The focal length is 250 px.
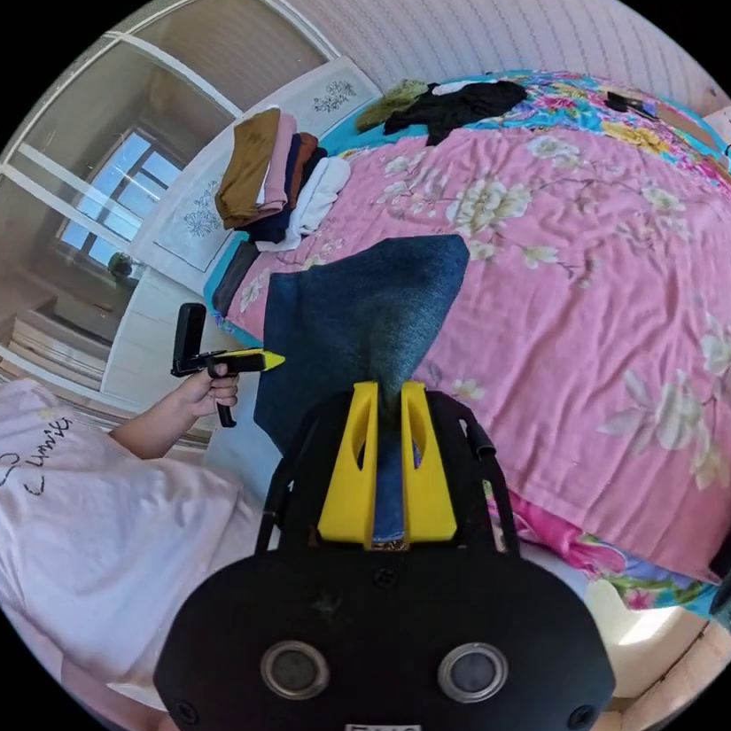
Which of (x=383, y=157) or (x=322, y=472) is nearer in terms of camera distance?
(x=322, y=472)

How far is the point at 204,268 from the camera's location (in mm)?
1152

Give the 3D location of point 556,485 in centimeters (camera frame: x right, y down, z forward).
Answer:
(21.3, 13.2, 20.6)

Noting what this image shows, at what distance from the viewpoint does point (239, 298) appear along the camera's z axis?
2.743 ft

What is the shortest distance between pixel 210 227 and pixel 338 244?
1.010 m

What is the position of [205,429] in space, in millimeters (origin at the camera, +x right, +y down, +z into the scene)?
(-1164, 441, 1557)

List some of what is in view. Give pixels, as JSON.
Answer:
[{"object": "blue jeans", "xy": [359, 320]}]

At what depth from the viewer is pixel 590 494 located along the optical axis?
0.180 meters

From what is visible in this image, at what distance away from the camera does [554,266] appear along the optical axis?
0.920 ft

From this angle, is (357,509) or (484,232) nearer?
(357,509)

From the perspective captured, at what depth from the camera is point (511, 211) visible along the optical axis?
355mm

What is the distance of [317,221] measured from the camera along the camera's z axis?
0.688m

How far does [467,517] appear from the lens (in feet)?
0.185

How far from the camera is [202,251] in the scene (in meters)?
1.108

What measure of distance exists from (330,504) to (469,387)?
274 mm

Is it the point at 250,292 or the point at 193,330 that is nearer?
the point at 193,330

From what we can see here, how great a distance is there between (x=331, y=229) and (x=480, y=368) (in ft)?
1.869

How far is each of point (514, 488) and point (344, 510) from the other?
0.878ft
